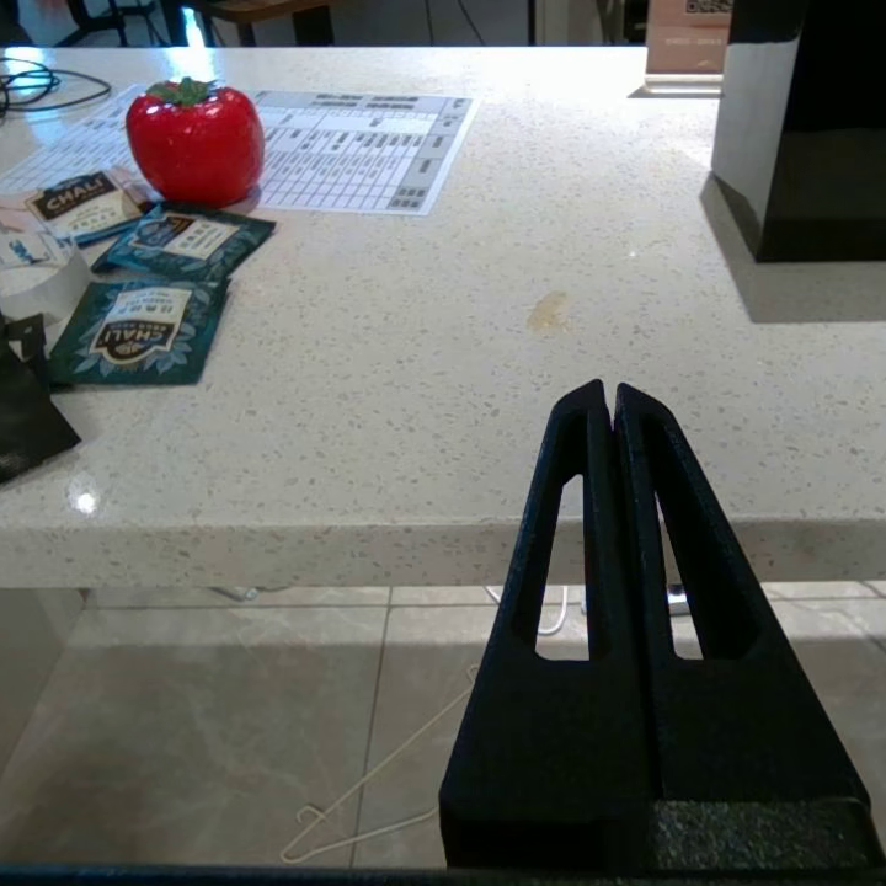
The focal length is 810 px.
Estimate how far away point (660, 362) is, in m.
0.373
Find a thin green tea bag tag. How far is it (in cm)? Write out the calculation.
Position in the image: (143, 324)
Edges: (63, 332), (214, 332)
Apparent span = 214 - 63 = 151 px
Real span ~ 6.7 cm
Depth = focal length * real span / apparent span = 810 * 6.7 / 151 = 35.9 cm
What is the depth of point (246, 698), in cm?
114.2
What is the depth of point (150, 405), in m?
0.339
